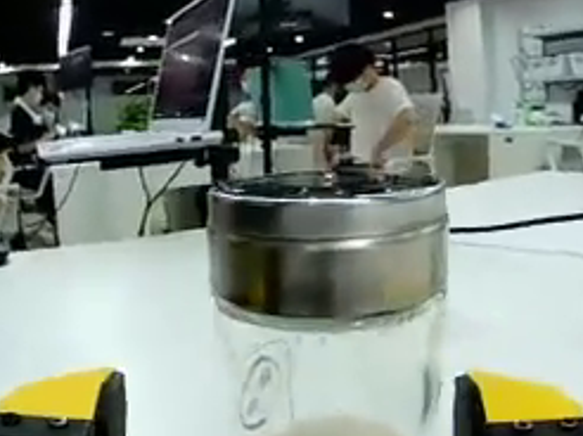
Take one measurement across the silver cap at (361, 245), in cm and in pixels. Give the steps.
Actual span: about 4.5 cm
Edge pixels: (212, 245), (444, 245)
Span in the image = 444 - 212 = 232 px
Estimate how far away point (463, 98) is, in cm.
585.7
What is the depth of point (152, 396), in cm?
22.7
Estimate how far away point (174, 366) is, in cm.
26.3
